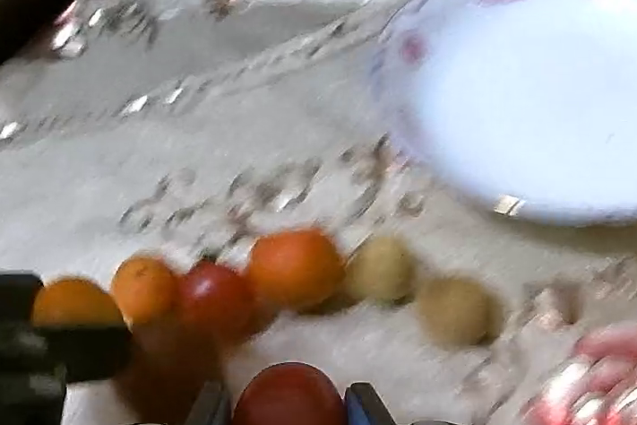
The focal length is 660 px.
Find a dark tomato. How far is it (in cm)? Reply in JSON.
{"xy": [173, 359], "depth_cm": 20.7}
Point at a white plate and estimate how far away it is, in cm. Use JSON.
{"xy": [566, 84], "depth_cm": 27.1}
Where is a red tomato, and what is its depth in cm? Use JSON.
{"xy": [288, 420], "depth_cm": 12.7}
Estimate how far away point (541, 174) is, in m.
0.24
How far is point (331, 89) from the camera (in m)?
0.32
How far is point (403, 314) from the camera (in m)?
0.23
